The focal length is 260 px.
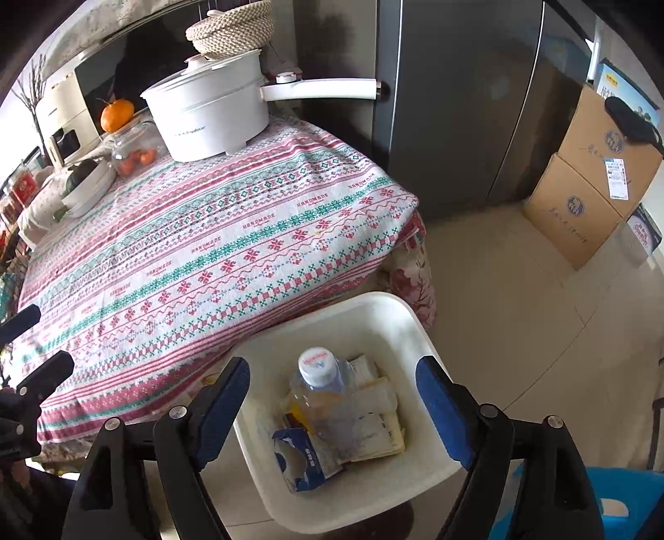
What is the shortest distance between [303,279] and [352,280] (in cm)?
6.1

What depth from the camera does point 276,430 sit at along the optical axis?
31.6 centimetres

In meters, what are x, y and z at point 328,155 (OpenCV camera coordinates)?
(-0.008, -0.211, 0.355)

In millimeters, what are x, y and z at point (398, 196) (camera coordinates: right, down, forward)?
(75, -111, 276)

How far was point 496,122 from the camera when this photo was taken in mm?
421

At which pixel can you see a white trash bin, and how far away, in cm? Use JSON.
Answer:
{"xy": [386, 320], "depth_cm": 31.2}

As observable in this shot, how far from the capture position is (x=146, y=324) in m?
0.226

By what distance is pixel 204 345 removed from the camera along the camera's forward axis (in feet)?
0.707

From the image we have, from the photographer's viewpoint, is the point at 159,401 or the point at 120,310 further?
the point at 120,310

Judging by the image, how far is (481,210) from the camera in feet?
2.428

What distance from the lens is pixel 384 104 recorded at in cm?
36.1

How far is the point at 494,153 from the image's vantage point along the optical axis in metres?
0.514

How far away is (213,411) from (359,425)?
339 mm

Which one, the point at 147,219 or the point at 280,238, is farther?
the point at 147,219

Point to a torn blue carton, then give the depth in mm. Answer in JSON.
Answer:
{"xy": [307, 459], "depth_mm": 280}

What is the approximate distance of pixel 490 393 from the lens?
459 mm

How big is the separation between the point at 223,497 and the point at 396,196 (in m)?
0.616

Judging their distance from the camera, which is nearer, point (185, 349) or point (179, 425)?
point (179, 425)

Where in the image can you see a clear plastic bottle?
(322, 386)

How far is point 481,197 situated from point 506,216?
6.97 inches
